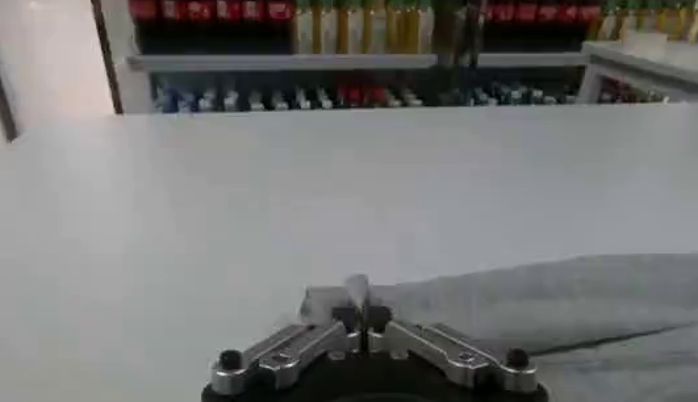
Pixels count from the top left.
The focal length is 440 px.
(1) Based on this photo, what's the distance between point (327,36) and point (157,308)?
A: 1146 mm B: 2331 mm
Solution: A
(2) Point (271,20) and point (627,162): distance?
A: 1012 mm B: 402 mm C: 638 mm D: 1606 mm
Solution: A
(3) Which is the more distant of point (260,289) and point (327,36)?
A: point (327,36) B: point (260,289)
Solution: A
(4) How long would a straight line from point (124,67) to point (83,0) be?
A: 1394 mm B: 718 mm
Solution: B
